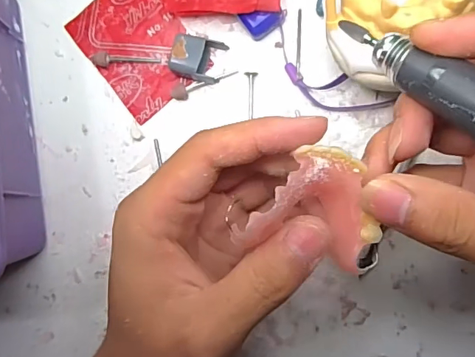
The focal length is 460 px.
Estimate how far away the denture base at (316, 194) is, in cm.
16.4
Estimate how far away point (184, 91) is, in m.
0.270
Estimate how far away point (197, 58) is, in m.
0.262
